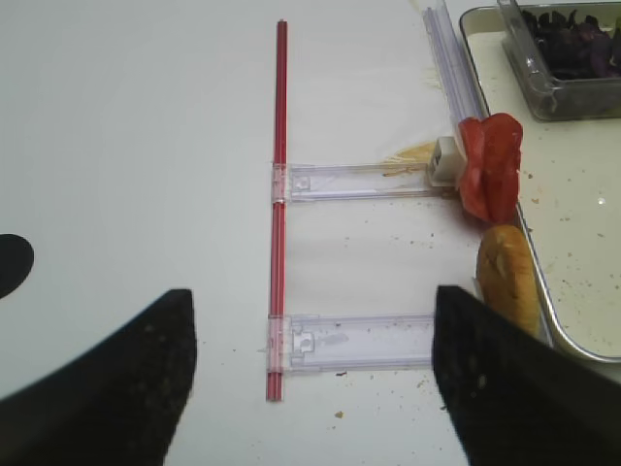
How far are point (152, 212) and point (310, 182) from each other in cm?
13.5

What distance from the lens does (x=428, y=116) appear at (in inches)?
17.62

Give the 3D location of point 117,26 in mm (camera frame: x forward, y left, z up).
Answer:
(542, 219, 208)

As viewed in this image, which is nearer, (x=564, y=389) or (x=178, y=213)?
(x=564, y=389)

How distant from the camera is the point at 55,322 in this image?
351mm

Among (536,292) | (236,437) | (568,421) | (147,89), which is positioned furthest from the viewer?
(147,89)

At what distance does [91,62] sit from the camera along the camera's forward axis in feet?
1.67

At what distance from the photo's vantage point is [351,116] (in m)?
0.45

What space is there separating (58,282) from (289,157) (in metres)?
0.21

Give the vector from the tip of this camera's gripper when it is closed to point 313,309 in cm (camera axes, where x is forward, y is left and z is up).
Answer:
(22.7, -0.1, -4.4)

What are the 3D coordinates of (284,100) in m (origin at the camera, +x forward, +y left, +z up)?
(0.468, 0.026, 0.109)

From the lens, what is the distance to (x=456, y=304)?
10.4 cm

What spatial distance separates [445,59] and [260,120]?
202 millimetres

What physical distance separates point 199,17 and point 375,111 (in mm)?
245

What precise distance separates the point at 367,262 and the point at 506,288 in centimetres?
11.9

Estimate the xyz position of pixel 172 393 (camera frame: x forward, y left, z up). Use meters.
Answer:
(0.103, 0.030, -0.039)

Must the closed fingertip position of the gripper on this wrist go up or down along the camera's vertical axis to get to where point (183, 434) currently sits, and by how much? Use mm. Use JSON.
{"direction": "down", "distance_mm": 115}

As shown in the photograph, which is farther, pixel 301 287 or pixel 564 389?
pixel 301 287

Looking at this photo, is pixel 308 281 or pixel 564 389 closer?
pixel 564 389

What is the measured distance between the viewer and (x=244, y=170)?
1.382 ft

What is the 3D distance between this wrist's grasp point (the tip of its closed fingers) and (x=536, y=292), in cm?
18.4

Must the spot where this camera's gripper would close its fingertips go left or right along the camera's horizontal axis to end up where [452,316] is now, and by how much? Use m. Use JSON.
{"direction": "right", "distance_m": 0.030}

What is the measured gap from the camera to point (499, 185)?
348 mm

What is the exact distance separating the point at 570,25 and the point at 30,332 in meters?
0.54

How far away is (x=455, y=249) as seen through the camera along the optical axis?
370 mm

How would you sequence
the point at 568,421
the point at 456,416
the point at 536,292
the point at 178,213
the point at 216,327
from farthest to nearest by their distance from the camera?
the point at 178,213, the point at 216,327, the point at 536,292, the point at 456,416, the point at 568,421

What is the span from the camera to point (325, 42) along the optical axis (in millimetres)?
513
